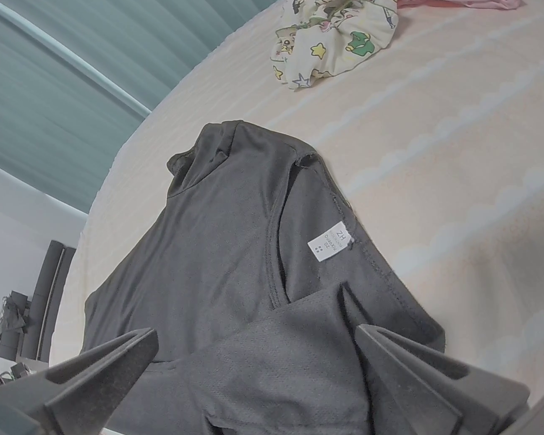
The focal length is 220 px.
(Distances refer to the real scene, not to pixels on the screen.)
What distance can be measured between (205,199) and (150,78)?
156.2cm

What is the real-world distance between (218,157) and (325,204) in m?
0.19

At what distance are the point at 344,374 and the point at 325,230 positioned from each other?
0.345ft

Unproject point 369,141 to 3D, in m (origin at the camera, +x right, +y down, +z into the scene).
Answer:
(0.091, -0.069, 0.189)

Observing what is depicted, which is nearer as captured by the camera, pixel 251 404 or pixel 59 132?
pixel 251 404

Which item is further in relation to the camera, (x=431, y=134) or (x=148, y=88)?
(x=148, y=88)

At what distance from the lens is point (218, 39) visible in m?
1.16

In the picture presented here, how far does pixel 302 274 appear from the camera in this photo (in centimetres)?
16.3

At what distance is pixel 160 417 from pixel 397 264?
10.85 inches

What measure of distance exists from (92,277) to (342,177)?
691 millimetres

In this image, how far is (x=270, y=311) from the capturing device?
15.4cm

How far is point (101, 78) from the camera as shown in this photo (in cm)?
112.3

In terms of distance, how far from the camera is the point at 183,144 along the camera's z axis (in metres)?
0.47

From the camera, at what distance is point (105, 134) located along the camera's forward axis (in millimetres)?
1469

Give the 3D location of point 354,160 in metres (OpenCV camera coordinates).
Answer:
(0.075, -0.052, 0.191)

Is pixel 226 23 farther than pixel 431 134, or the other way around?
pixel 226 23

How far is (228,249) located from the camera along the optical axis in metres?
0.22

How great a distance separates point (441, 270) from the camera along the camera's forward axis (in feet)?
0.38

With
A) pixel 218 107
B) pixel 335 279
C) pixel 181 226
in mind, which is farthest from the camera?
pixel 218 107

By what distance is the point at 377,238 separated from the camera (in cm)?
15.1

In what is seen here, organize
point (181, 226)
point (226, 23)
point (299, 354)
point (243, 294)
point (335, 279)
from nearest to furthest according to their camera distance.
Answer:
point (299, 354), point (335, 279), point (243, 294), point (181, 226), point (226, 23)

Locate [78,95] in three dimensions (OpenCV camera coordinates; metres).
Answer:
(-1.454, -0.959, 1.147)

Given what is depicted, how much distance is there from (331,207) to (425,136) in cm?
10.3
